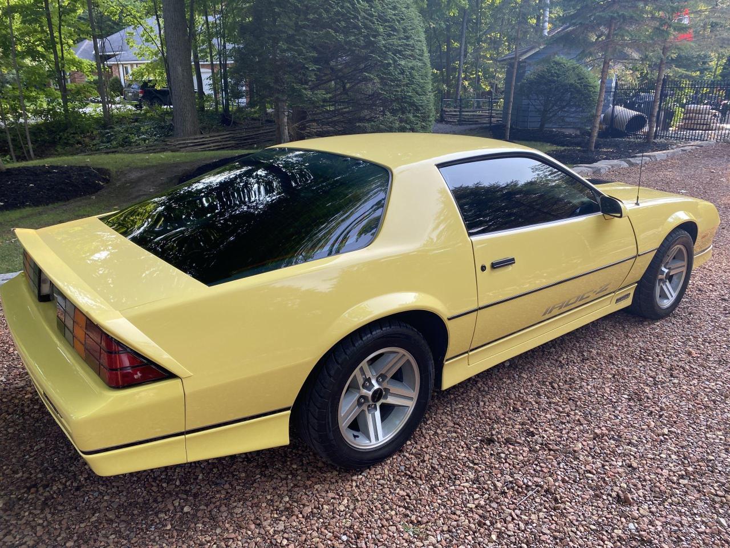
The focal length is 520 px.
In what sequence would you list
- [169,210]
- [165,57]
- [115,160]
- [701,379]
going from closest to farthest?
[169,210], [701,379], [115,160], [165,57]

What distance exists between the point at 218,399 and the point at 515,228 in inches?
72.7

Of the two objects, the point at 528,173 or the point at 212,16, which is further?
the point at 212,16

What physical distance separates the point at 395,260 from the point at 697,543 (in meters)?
1.71

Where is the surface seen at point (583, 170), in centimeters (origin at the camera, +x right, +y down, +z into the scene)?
(421, -198, 1010)

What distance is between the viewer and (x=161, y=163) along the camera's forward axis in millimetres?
10570

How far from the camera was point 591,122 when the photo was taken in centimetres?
1670

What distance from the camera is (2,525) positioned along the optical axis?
2.15 m

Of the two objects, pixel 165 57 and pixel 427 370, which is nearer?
pixel 427 370

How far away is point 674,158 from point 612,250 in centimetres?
1097

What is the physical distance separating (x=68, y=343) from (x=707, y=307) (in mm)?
4708

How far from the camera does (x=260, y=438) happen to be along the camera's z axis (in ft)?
7.11

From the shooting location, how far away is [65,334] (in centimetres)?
216

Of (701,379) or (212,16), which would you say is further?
(212,16)

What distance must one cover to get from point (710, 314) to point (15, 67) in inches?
565

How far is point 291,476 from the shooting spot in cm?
248

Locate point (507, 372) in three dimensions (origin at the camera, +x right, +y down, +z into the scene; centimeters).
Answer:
(93, 65, 344)

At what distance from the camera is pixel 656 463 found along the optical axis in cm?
260

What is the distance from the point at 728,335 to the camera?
3943 millimetres

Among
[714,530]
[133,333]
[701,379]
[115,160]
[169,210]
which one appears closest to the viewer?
[133,333]

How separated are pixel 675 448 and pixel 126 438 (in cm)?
261

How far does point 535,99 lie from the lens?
16.3 meters

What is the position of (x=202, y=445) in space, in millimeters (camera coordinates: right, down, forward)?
(-633, 666, 2039)
